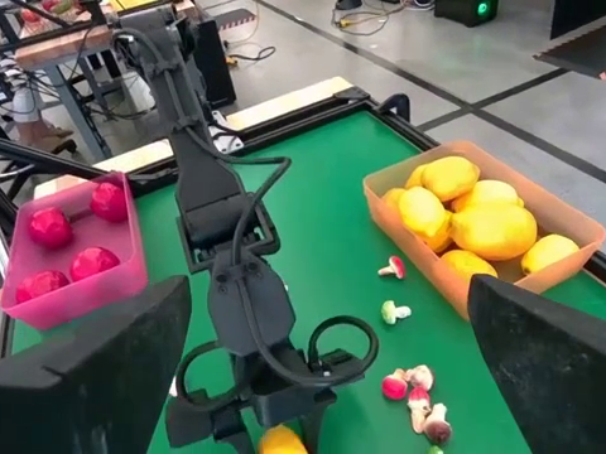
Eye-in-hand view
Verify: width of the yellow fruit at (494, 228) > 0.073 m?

Yes.

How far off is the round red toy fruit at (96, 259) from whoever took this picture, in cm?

Roughly 59.4 cm from the viewpoint.

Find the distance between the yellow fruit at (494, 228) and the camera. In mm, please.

I'd say 493 mm.

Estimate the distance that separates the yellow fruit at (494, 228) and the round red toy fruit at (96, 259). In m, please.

Somewhere around 0.536 m.

